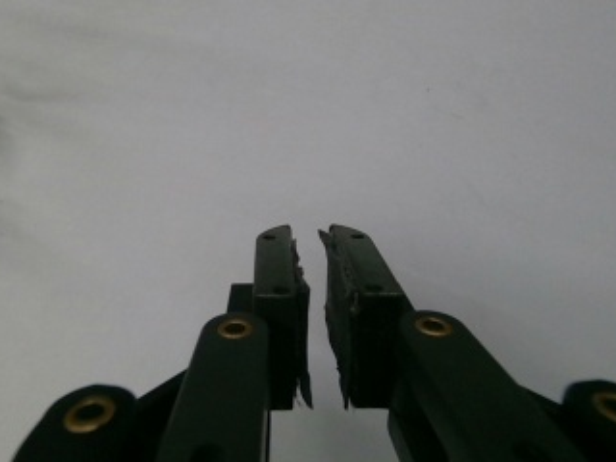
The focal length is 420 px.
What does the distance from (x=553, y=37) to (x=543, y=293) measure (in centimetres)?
14.1

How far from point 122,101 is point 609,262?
0.226 meters

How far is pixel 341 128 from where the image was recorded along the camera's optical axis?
0.191 metres

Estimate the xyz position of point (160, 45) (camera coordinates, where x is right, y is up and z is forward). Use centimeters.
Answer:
(-8.7, 11.0, 24.1)

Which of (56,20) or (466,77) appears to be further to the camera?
(56,20)

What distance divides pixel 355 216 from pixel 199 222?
6.3 centimetres

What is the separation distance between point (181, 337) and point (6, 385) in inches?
2.53

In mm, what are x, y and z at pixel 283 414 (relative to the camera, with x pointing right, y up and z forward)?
(-8, -57, 129)

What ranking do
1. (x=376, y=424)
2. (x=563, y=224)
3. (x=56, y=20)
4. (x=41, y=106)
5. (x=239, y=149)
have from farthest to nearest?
1. (x=56, y=20)
2. (x=41, y=106)
3. (x=239, y=149)
4. (x=563, y=224)
5. (x=376, y=424)

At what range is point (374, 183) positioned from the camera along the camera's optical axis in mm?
172

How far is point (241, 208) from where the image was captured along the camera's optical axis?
0.172 metres

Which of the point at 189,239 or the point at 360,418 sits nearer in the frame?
the point at 360,418

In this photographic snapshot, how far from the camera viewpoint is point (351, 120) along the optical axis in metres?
0.193

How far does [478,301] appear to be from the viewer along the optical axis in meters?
0.143

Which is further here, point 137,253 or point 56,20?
point 56,20

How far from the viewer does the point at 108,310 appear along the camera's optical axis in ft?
0.497

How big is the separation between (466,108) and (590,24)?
0.087m

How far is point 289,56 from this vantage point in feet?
0.730

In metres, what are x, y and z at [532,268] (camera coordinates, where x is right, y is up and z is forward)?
(0.076, -0.013, 0.148)

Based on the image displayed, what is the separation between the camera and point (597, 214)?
6.18 inches

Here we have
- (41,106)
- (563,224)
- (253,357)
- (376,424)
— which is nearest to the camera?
(253,357)

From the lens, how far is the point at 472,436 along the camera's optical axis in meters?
0.050

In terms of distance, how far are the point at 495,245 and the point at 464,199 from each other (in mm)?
22
